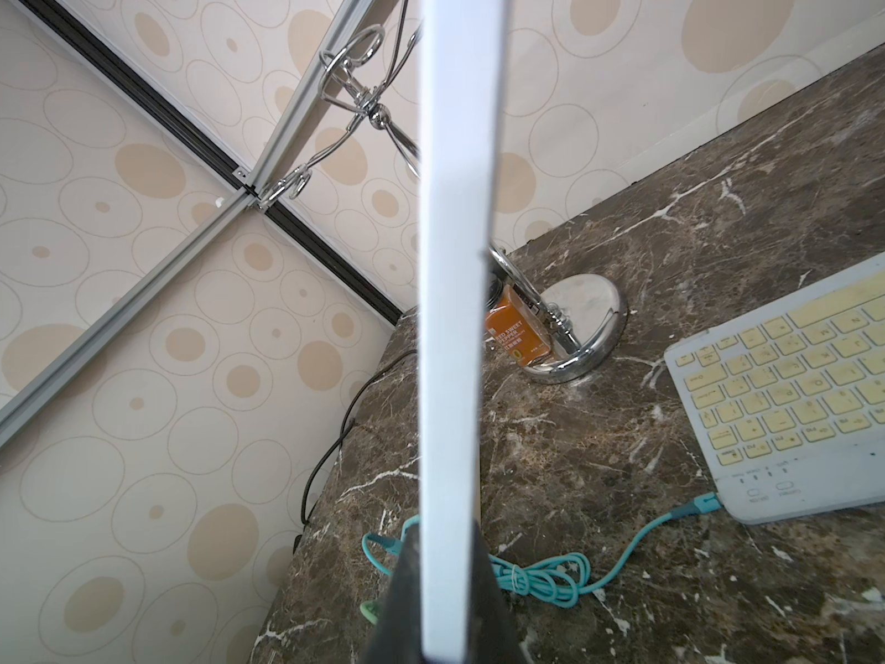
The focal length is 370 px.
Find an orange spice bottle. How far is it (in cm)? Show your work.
Location: (513, 323)
Edges: (498, 342), (532, 314)
Apparent span = sqrt((532 - 498)^2 + (342 - 314)^2) = 44 px
Real span ≈ 4.7 cm
Depth = focal length * real span / apparent span = 370 * 4.7 / 44 = 39.5 cm
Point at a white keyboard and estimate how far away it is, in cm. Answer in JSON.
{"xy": [826, 390], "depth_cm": 24.6}
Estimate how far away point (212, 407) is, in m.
0.653
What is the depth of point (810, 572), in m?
0.207
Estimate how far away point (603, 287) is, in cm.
43.0
